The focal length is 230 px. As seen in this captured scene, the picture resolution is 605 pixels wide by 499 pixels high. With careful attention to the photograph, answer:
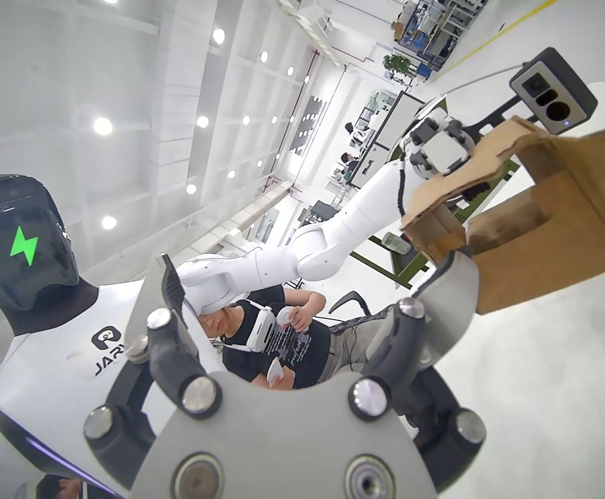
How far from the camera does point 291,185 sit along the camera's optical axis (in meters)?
7.142

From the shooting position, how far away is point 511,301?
12.7 cm

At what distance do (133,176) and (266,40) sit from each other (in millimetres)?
3990

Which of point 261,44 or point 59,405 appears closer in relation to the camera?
point 59,405

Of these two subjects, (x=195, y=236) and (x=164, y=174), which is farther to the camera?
(x=195, y=236)

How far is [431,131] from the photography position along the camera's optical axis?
19.3 cm

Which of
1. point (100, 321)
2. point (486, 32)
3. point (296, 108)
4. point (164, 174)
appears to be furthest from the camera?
point (296, 108)

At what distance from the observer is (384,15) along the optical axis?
165.56 inches

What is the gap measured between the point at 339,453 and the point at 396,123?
1.675 meters

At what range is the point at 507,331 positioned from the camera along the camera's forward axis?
312mm

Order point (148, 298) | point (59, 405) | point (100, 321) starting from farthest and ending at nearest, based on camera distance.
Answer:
point (100, 321) > point (59, 405) > point (148, 298)

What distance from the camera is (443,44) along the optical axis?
387.7cm

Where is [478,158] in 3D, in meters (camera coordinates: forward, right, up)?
(0.133, 0.118, 0.051)

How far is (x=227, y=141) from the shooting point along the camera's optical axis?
5156 mm

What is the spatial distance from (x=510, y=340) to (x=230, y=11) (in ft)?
18.442

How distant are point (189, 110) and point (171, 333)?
5.003 meters

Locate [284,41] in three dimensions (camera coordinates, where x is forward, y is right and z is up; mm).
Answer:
(5111, -140, 4684)

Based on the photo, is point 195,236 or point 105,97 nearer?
point 105,97

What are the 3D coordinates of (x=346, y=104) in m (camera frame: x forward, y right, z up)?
(6.121, 1.523, 3.744)

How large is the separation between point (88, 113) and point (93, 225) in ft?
5.678

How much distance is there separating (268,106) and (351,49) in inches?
104.65

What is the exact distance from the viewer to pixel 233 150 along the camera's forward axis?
17.922 feet

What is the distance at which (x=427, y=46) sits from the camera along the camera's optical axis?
406.3 centimetres
